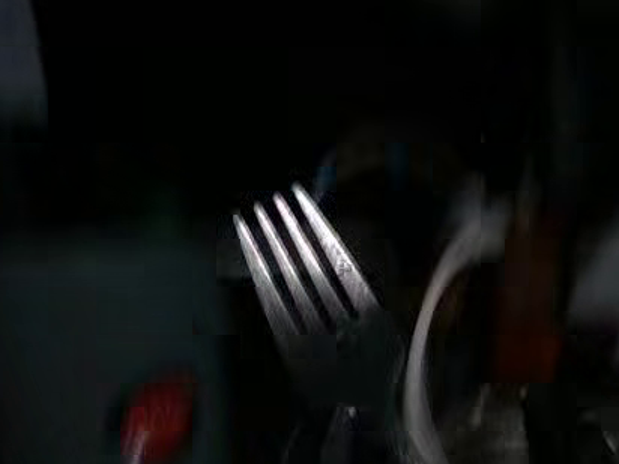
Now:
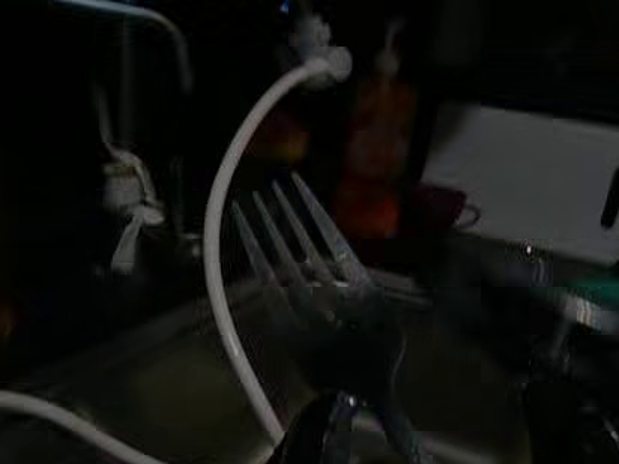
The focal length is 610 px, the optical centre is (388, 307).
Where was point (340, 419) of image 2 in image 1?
on the gripper
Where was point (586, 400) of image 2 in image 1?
on the gripper
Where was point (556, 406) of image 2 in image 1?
on the gripper
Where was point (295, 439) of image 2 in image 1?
on the gripper
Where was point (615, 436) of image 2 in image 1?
on the gripper
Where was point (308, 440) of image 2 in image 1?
on the gripper
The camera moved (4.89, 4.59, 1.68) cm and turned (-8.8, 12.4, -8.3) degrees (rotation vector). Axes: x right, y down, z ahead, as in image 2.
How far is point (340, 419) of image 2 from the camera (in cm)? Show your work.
Same point in image 1: it moves with the camera, so can't triangulate
Estimated depth ≈ 9.8 cm
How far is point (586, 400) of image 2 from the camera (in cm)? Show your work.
Same point in image 1: it moves with the camera, so can't triangulate
Estimated depth ≈ 9.3 cm
